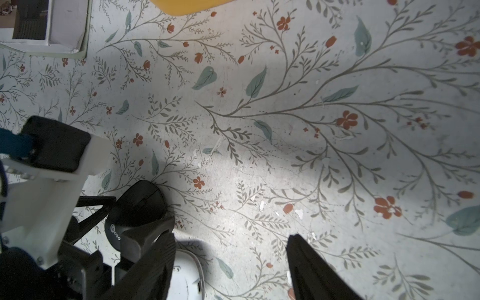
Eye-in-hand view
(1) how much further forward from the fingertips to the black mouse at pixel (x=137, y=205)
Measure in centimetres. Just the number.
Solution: 8.7
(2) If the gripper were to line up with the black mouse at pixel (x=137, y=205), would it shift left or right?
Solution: left
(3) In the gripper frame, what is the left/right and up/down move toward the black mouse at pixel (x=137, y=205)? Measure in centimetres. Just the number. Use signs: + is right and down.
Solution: (-11.4, 6.0)
